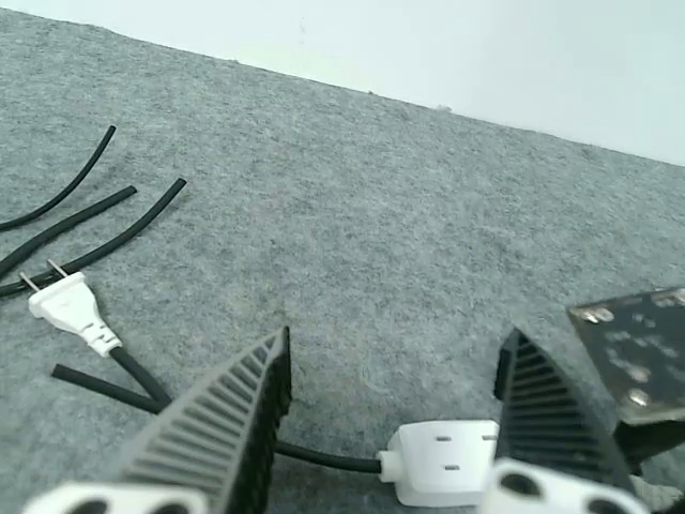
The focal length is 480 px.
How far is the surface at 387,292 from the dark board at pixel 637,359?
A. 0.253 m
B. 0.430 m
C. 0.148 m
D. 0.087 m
C
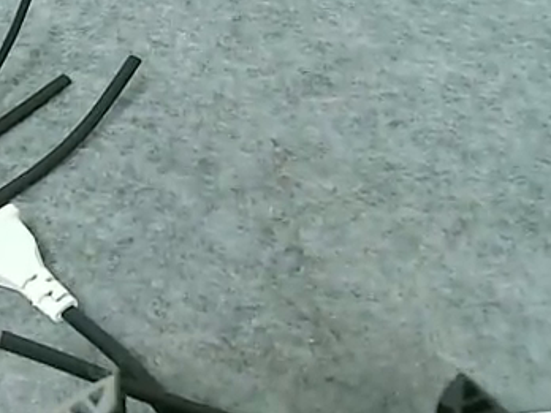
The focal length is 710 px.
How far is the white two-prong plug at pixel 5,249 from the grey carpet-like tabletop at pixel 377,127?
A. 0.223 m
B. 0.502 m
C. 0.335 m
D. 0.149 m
D
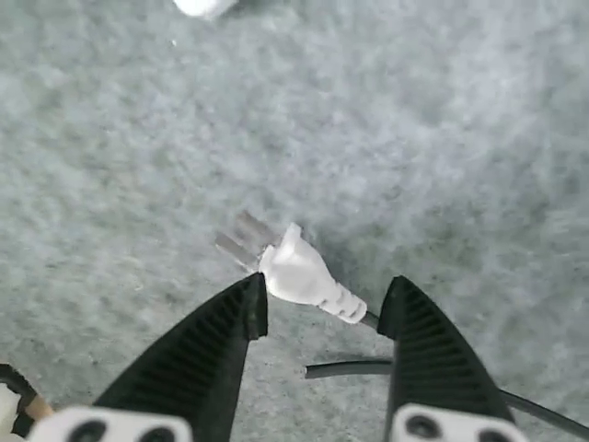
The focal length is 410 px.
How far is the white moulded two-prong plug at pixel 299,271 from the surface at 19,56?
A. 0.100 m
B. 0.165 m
A
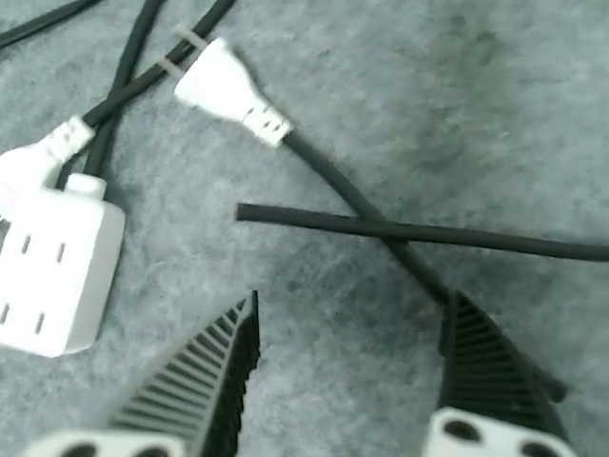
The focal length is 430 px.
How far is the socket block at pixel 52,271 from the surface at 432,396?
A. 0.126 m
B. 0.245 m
A
